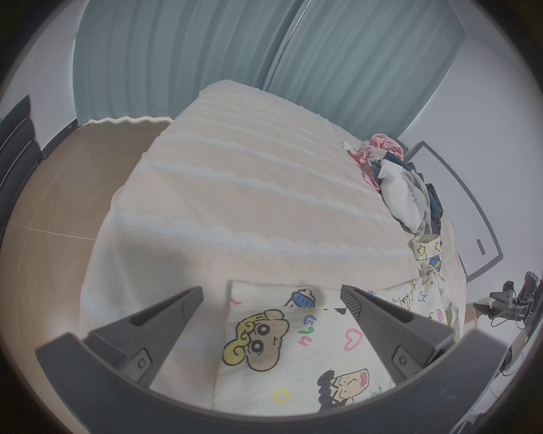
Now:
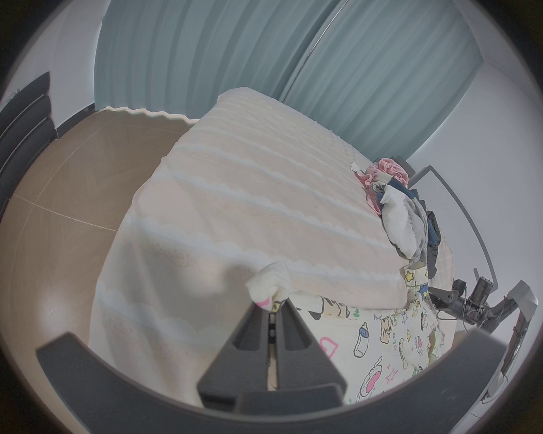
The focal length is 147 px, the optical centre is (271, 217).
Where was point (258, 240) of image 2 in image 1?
[250, 221]
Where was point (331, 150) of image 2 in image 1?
[321, 131]
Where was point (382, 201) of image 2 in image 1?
[379, 176]
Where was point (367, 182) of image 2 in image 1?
[362, 160]
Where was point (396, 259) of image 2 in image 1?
[401, 233]
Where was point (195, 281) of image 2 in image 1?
[181, 274]
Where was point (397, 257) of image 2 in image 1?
[402, 231]
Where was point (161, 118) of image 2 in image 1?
[145, 123]
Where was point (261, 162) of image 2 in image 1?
[248, 144]
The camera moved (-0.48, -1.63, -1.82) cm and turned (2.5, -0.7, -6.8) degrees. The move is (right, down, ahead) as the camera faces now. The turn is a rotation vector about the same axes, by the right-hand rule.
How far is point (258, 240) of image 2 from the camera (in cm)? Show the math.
Match in image 1: (250, 221)
Lens distortion: small
With the camera's turn undone = (250, 221) rotated by (-2.5, 0.7, 6.8) degrees = (251, 225)
Parallax in y = 225 - 240 = -15 px
Pixels from centre = 225 - 217 = 8 px
Depth = (focal length * move down - pixels from centre * move ahead) / parallax = (147 * (-1.63) - 8 * (-1.82)) / (-15) = (-239.61 - (-14.56)) / (-15) = -225.05 / (-15) = 15.0 cm
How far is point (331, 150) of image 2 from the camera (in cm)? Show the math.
Match in image 1: (321, 131)
Lens distortion: too large to triangulate
Depth: about 53.3 cm
